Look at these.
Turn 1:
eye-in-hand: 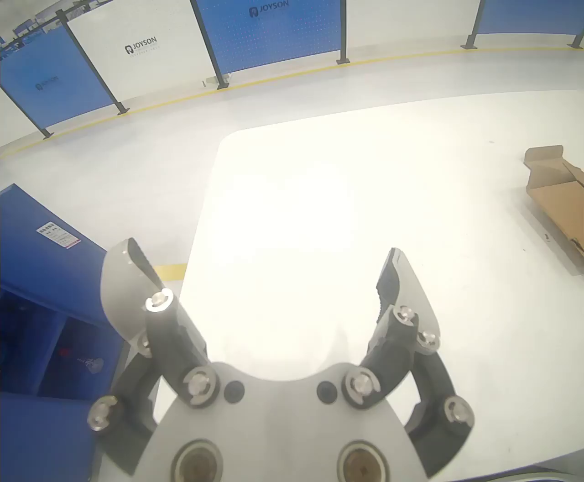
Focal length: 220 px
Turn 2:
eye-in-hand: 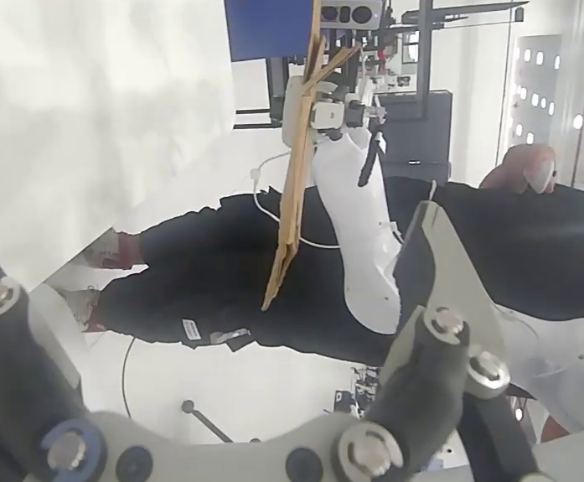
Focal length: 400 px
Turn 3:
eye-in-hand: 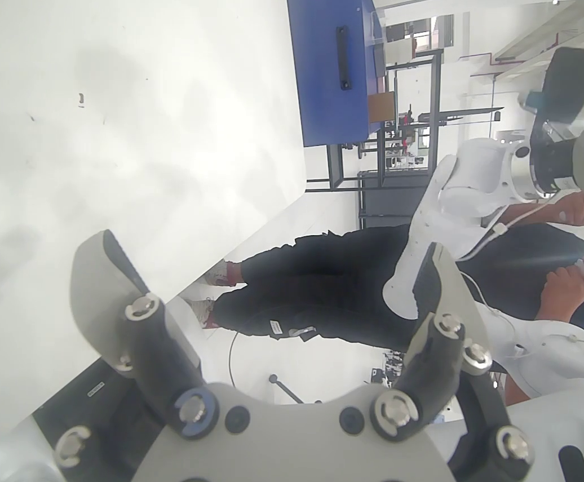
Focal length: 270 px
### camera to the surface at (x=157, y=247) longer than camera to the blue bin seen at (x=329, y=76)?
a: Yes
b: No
b

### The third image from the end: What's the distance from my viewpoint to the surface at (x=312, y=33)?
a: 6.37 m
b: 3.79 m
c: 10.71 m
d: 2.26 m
d

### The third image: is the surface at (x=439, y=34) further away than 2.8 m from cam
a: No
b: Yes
b

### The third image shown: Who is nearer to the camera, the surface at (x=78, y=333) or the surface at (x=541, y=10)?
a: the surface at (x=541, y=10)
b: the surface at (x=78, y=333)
b

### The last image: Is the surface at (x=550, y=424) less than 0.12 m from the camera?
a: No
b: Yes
a

